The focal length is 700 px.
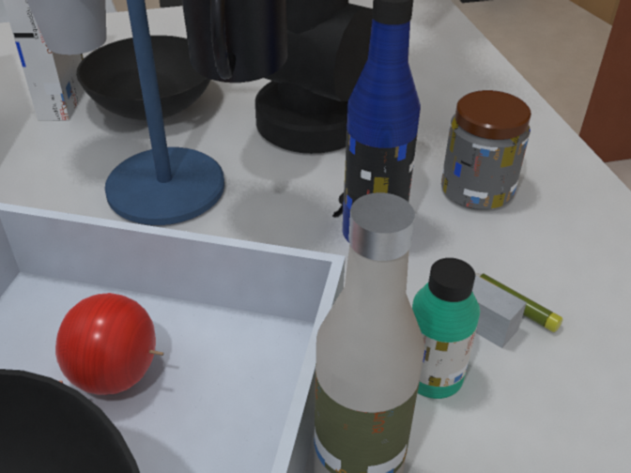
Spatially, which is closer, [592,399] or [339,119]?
[592,399]

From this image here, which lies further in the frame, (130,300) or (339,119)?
(339,119)

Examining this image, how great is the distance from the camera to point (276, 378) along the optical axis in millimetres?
536

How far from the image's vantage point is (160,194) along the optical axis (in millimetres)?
689

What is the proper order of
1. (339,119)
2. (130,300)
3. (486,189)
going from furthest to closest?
(339,119), (486,189), (130,300)

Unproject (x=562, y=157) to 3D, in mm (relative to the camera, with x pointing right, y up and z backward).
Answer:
(269, 86, -769)

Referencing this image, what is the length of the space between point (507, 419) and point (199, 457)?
0.734 ft

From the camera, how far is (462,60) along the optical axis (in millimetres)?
937

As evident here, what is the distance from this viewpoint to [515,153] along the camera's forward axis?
2.143ft

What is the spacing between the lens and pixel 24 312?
0.584 m

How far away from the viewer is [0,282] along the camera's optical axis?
0.593 m

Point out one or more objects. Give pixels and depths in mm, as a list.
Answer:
- bottle [382, 113]: 557 mm
- bowl [123, 78]: 865 mm
- jar [485, 149]: 646 mm

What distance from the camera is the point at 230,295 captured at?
0.580 metres

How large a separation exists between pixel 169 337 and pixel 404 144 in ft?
0.815

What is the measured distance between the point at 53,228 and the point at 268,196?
22.1 centimetres

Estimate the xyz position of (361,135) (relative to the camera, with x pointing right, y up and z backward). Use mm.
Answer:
(37, 83, -575)

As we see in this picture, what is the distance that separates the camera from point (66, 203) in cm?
70.0

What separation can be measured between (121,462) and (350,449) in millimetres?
130
